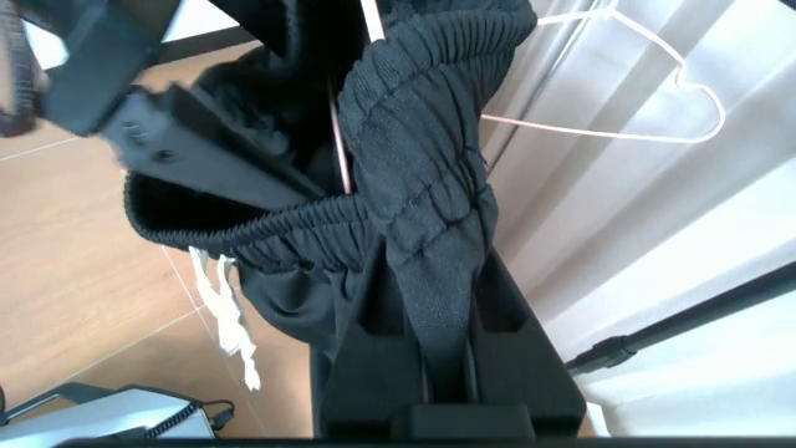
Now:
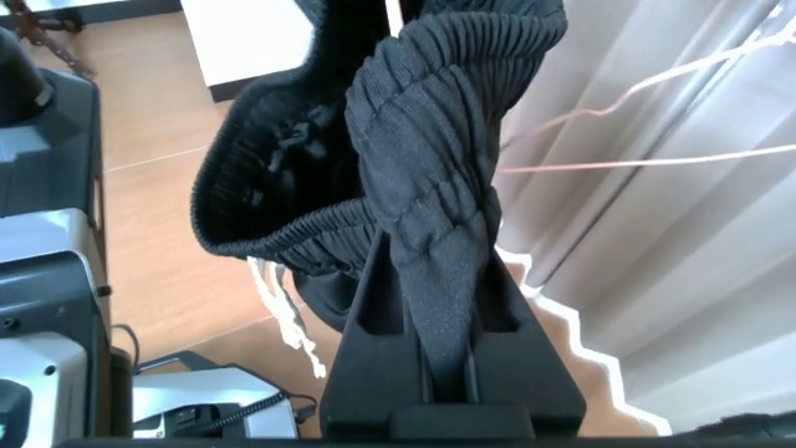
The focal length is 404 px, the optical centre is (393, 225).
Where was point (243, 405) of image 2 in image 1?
[150, 426]
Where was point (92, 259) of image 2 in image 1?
out of view
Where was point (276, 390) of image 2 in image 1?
[187, 402]
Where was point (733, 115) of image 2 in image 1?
[583, 80]
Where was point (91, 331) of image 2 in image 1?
out of view
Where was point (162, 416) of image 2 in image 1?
out of view
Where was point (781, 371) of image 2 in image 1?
[634, 293]
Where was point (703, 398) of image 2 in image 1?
[582, 326]
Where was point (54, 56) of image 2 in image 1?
out of view
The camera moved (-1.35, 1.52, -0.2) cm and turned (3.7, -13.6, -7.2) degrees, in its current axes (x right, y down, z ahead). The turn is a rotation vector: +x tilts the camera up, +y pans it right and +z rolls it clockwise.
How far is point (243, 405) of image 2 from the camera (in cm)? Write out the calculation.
Match in image 1: (150, 426)
Lens distortion: small
With the camera's turn undone = (150, 426) rotated by (-3.7, 13.6, 7.2) degrees = (239, 411)
Parallax in y = 411 - 405 = 6 px, too small to triangulate
Depth: about 93.0 cm
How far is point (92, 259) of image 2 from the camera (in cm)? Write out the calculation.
Match in image 1: out of view, so can't triangulate
Depth: about 40.3 cm
